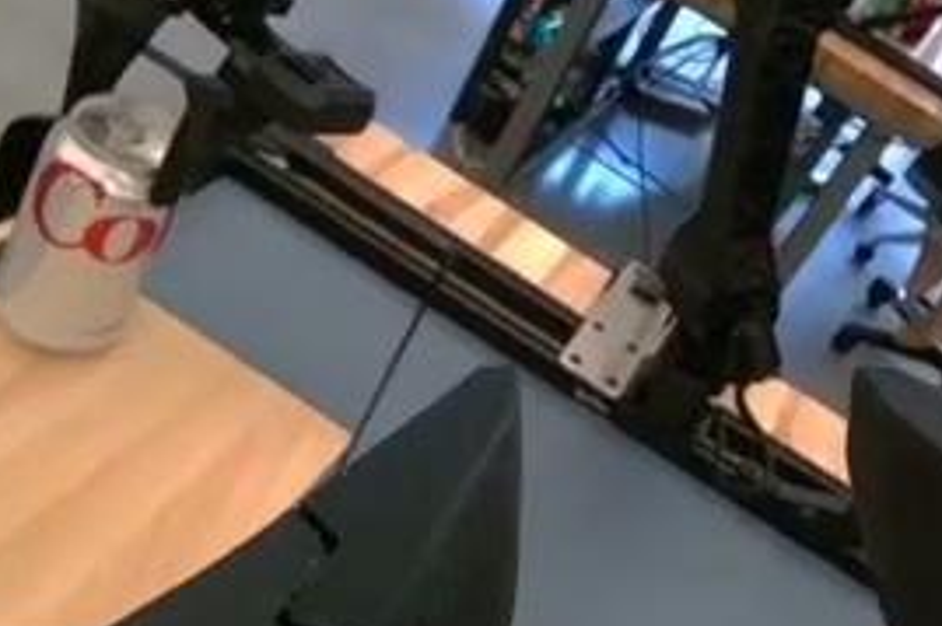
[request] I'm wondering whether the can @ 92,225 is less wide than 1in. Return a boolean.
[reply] False
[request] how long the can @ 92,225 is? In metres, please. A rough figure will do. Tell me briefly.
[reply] The length of the can @ 92,225 is about 0.13m.
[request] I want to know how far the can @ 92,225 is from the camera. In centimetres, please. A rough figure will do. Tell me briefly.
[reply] The depth of the can @ 92,225 is 53cm.
